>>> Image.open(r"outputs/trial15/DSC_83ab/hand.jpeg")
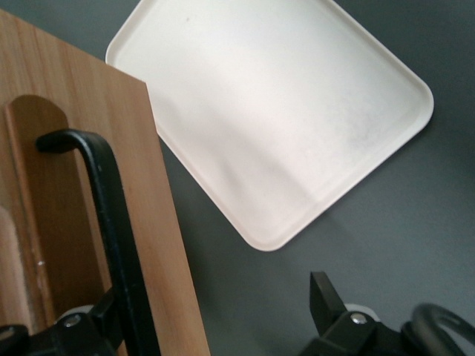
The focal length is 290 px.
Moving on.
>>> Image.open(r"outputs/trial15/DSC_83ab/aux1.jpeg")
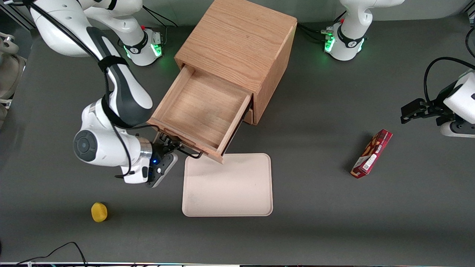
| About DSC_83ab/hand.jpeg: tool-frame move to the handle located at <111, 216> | Left by 4.3 centimetres, up by 4.2 centimetres, back by 3.3 centimetres |
